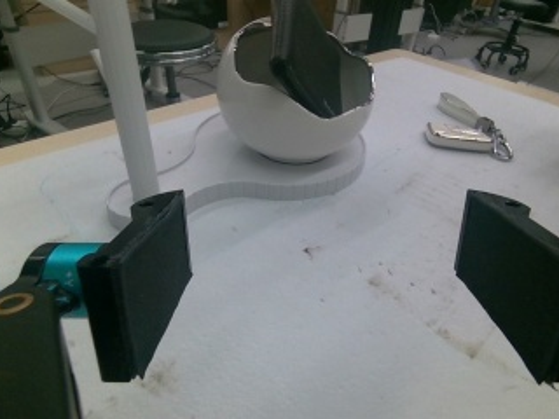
[request] Okay, pixel (516, 105) versus pixel (112, 337): which one's closer to the camera? Return JSON.
[reply] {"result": "pixel (112, 337)"}
[request] dist pixel (51, 168) to pixel (456, 329)? Measure in centimetres. Return JSON.
[reply] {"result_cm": 34.6}
[request] Is pixel (51, 149) or is pixel (416, 89) the farther one from the camera? Return JSON.
[reply] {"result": "pixel (416, 89)"}
[request] Report the depth value at pixel (456, 329). Measure in centimetres. Return JSON.
[reply] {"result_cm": 22.4}
[request] Q: distance between pixel (112, 337) and pixel (486, 357)? Measure in centimetres. Return JSON.
[reply] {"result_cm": 21.2}
[request] what's the real distance pixel (51, 149) to pixel (416, 89)
Measure in centimetres. Return JSON.
[reply] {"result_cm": 47.0}
[request] i need the depth for pixel (486, 357)
Measure in centimetres. Return JSON.
[reply] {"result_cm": 21.0}
